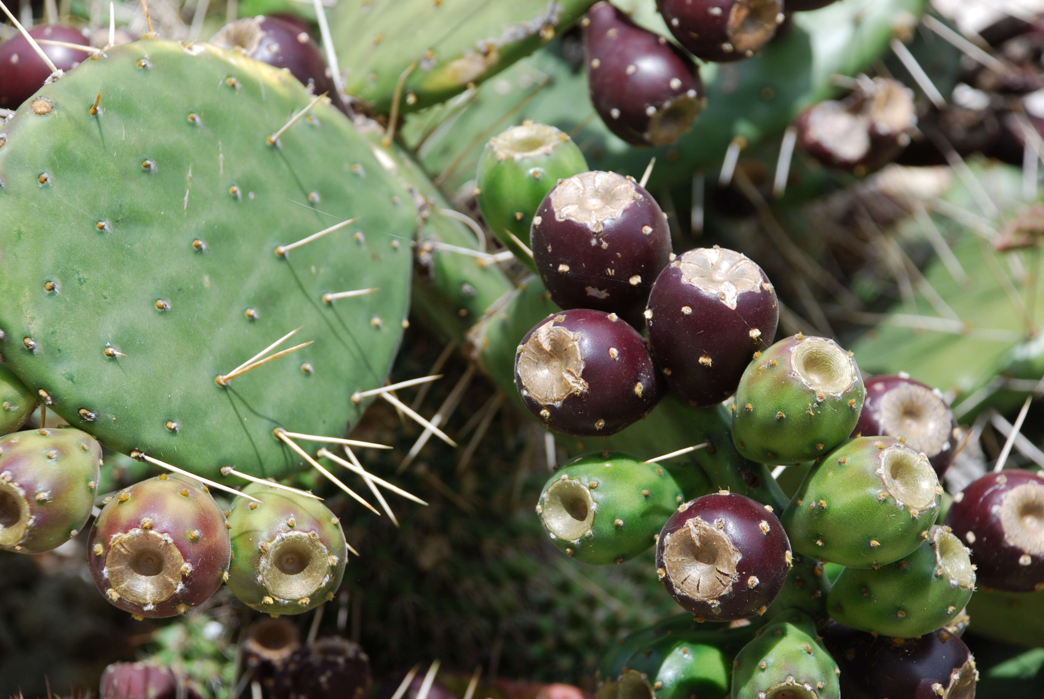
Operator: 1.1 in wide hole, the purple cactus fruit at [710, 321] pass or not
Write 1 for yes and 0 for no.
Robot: 0
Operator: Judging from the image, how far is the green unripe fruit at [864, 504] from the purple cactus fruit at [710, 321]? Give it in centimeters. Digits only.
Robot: 6.6
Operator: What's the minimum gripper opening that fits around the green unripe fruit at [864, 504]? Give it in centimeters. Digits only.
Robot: 3.5
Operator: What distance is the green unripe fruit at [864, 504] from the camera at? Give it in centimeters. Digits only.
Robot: 33.9
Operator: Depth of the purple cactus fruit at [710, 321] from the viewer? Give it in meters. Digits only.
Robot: 0.356
